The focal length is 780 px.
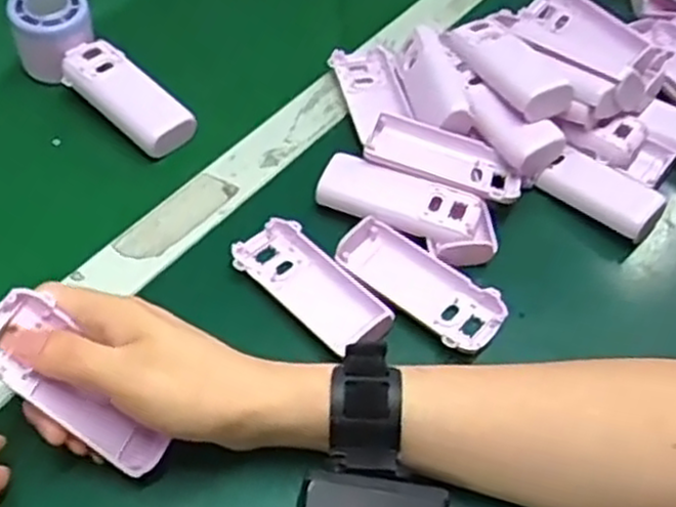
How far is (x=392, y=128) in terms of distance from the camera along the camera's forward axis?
20.90 inches

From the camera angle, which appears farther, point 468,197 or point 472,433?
point 468,197

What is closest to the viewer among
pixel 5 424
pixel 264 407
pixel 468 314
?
pixel 264 407

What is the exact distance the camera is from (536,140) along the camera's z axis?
1.674 feet

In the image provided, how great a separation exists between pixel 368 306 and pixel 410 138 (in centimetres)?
13.0

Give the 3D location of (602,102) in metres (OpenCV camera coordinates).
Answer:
(0.178, -0.101, 0.519)

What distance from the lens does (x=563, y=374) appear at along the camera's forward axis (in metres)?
0.385

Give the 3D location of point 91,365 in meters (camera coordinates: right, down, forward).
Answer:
(-0.115, 0.052, 0.363)

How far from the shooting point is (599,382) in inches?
14.76

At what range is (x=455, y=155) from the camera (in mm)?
527

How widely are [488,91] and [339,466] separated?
28.0 centimetres

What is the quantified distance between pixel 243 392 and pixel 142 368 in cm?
4.8

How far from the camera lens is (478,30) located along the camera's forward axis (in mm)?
556

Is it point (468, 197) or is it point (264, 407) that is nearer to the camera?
point (264, 407)

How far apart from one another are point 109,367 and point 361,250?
0.194m

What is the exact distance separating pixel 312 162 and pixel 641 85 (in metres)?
0.238

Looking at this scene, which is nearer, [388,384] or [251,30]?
[388,384]

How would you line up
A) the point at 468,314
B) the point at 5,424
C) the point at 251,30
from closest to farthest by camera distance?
the point at 5,424, the point at 468,314, the point at 251,30

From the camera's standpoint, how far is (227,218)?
1.683ft

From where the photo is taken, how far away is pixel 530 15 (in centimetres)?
60.6

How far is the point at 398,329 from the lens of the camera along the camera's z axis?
0.458 meters

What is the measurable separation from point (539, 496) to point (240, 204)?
27.0 centimetres

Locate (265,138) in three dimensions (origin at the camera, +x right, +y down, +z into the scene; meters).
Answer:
(-0.052, -0.083, 0.563)
